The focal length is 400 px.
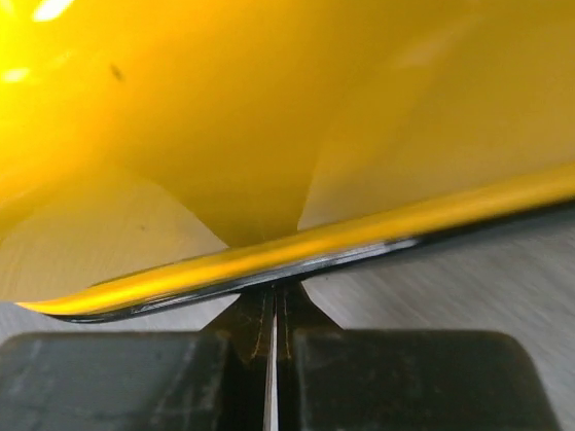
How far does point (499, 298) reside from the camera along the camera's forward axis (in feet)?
0.64

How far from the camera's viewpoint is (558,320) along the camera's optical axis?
18.6cm

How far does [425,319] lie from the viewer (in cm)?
20.7

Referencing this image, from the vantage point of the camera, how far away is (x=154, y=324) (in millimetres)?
261

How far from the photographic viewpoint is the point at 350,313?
0.22m

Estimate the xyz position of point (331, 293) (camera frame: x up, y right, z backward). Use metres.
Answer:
(-0.044, 0.025, -0.226)

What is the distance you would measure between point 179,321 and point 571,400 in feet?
0.67

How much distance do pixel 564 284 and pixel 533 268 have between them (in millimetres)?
14

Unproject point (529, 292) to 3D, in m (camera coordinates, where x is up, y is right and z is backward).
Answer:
(-0.037, 0.115, -0.192)

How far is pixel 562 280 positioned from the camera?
188 millimetres

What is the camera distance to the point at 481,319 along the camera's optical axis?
19.8 cm

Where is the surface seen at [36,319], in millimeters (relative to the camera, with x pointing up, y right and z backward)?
(-78, -190, -301)

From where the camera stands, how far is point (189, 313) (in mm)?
247

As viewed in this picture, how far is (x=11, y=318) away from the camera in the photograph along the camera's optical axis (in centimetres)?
30.9

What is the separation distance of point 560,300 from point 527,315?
0.61 inches
